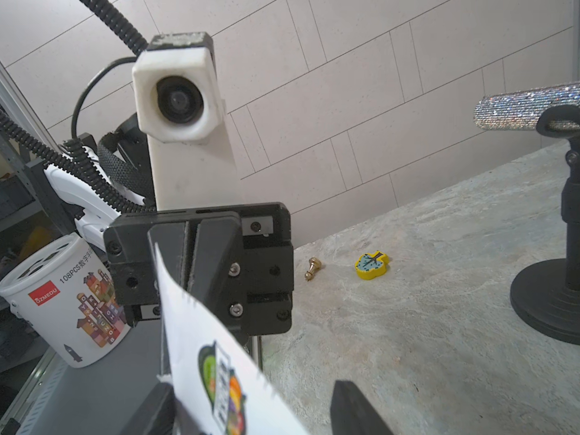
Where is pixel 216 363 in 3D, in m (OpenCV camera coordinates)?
(-0.017, 0.031, 0.070)

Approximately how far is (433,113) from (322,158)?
23.4cm

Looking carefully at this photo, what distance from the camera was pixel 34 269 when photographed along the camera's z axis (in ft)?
1.94

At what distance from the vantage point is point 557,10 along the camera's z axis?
0.62m

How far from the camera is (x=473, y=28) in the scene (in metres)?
0.62

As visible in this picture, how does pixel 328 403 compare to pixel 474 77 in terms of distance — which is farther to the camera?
pixel 474 77

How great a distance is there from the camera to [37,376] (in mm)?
670

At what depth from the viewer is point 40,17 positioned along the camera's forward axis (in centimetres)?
52.0

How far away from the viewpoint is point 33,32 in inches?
20.76

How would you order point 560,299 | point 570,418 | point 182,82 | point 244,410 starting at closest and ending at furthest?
1. point 244,410
2. point 182,82
3. point 570,418
4. point 560,299

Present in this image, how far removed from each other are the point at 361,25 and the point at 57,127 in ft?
2.09

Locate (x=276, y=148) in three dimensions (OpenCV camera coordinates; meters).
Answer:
(-0.036, -0.138, 0.680)

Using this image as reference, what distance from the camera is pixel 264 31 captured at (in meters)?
0.58

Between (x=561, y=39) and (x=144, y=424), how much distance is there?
33.40 inches

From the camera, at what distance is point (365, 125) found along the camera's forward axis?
675 mm

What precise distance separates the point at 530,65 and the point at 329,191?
428 millimetres

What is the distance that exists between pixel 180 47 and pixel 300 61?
0.53 meters

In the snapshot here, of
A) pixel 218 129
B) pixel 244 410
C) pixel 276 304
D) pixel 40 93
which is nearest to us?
pixel 244 410

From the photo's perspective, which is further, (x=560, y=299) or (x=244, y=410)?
(x=560, y=299)

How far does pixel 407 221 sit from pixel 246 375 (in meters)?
0.61

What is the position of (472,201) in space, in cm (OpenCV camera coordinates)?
(32.4, -2.7, 61.1)

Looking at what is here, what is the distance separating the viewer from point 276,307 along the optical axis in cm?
18.8
